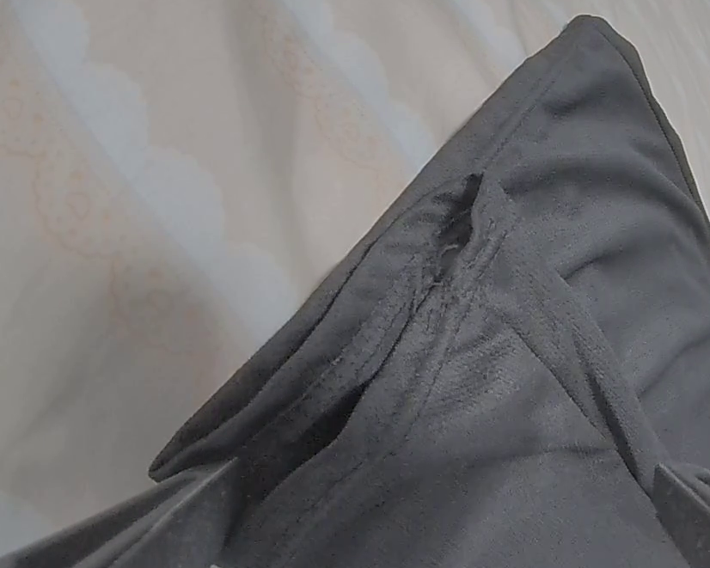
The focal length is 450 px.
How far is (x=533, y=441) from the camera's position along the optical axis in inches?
5.42

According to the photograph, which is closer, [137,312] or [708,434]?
[137,312]

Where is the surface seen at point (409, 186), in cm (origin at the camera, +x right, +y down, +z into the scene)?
(1.7, -3.1, 14.1)

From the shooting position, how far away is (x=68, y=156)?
0.310 ft

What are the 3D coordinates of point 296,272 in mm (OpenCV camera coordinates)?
(-15, -3, 115)

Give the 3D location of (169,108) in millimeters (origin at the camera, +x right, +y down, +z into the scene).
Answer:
(-47, -42, 105)

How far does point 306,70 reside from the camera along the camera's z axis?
0.424 feet

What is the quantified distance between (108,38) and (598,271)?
196 millimetres

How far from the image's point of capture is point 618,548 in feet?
0.519

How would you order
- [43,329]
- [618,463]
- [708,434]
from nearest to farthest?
1. [43,329]
2. [618,463]
3. [708,434]

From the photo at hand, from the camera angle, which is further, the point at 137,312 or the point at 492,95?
the point at 492,95

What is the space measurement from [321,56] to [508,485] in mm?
150

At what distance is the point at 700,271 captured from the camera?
23.8 cm

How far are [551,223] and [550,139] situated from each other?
0.130ft

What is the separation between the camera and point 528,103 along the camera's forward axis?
171 mm

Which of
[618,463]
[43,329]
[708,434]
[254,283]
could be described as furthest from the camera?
[708,434]

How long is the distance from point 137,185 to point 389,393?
80 mm

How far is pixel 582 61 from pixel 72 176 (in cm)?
22.2

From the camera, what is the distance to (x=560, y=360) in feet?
0.472

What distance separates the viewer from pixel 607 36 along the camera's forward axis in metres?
0.202

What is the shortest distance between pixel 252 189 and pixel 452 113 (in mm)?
84

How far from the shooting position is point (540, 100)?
17.5cm

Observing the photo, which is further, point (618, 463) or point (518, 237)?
point (618, 463)
